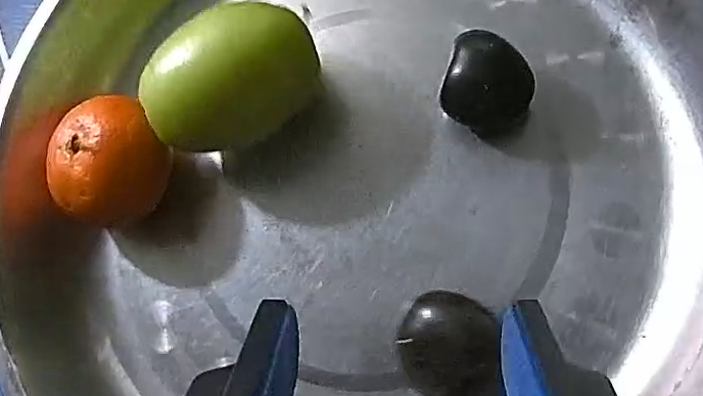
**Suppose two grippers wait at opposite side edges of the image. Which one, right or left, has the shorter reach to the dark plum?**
Right.

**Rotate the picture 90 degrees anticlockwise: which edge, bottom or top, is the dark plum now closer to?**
Top.

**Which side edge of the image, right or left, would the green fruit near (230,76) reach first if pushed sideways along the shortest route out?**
Left.

